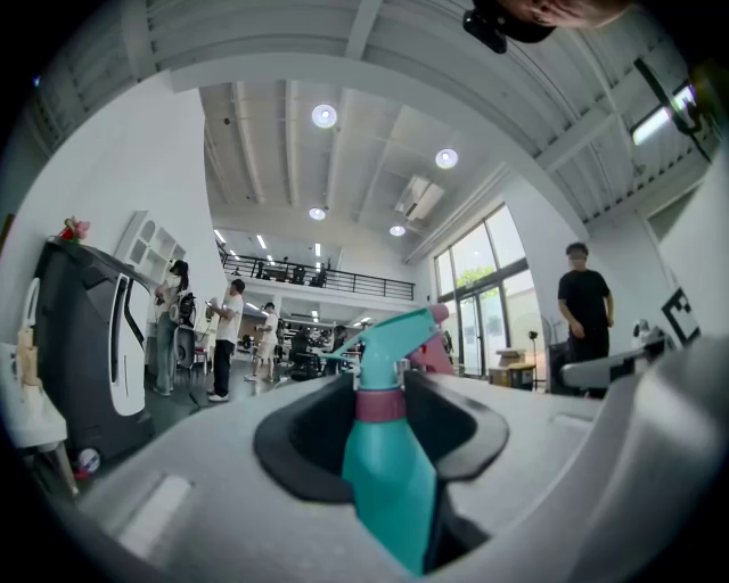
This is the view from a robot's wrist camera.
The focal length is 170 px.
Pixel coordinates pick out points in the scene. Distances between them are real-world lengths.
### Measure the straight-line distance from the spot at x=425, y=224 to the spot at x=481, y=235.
2.14 m

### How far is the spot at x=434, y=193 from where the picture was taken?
4.30 m

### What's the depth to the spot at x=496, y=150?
3.25 m

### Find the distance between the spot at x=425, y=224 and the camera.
5.99 m

